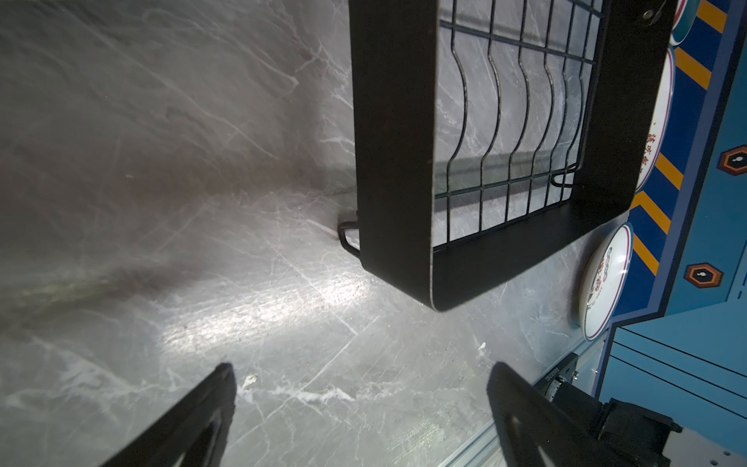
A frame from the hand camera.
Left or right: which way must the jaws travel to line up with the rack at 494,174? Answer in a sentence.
Relative to the end effector, the rack at 494,174 falls on the right.

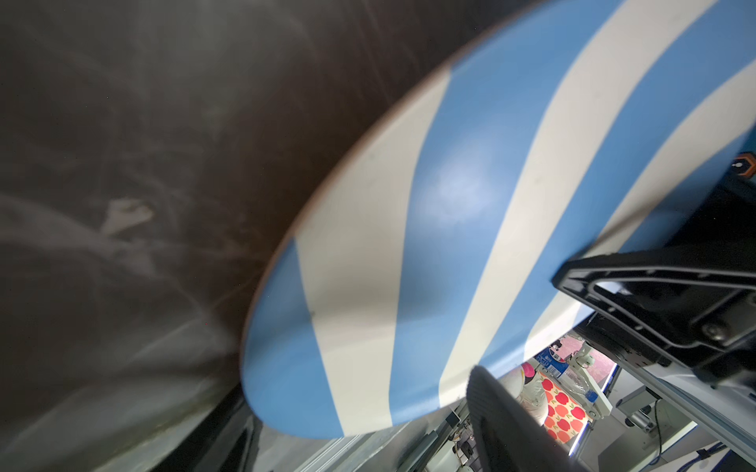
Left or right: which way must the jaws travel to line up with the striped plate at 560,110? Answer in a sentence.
Relative to the end effector, the striped plate at 560,110 falls on the right.

